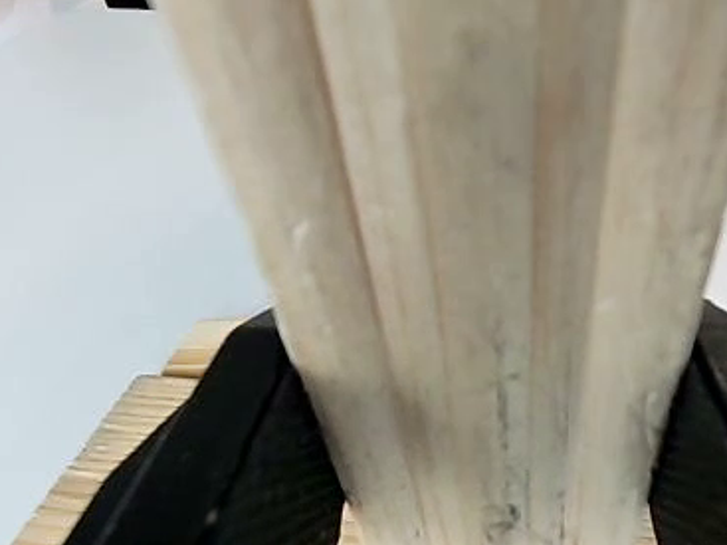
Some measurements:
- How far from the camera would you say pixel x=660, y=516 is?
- Roughly 2.9 in.
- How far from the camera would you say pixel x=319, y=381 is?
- Roughly 2.8 in.
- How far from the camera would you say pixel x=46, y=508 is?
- Roughly 10.1 in.
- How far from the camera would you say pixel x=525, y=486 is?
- Roughly 2.8 in.
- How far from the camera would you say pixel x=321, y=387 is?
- Roughly 2.8 in.
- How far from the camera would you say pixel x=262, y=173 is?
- Roughly 2.2 in.
